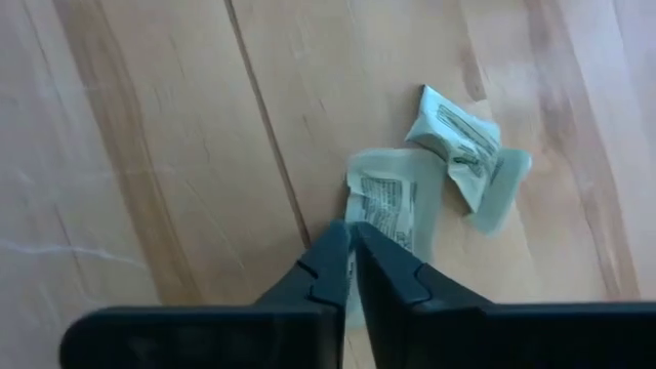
Q1. Estimate the distance that separates the spot at (438, 213) and the spot at (349, 305). Report lengths in centimetres. Round it. Leave out the unit.
A1. 4

Q2. Estimate the distance that separates the spot at (593, 121) and the spot at (99, 158). Report lengths in centimetres. Round it. Leave out the unit.
A2. 18

Q3. Estimate the distance that separates the spot at (622, 205) and the spot at (536, 120). Report lengths in centimetres. Round it. Leave out the unit.
A3. 6

Q4. Tell me the distance from the camera to the spot at (622, 205). Report lengths in centimetres. Round it. Leave out the unit.
A4. 15

Q5. Tell me how far into the scene the spot at (360, 353) sits, measured from the camera. Report lengths in centimetres. Round it. Leave out the unit.
A5. 11

Q6. camera to the spot at (593, 121) distance pls
Report lengths in centimetres. Round it. Leave out the unit.
A6. 14

Q7. distance camera the spot at (99, 158)
Report lengths in centimetres. Round it. Leave out the unit.
A7. 8

Q8. Depth of the spot at (536, 120) from the viewer (centimetres)? Round it. Leave out the unit.
A8. 13

